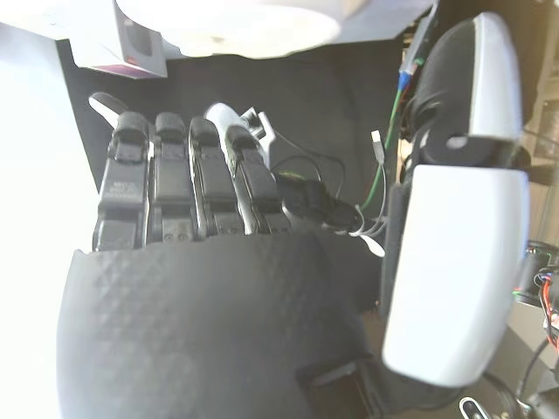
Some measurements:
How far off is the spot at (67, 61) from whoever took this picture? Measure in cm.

48.3

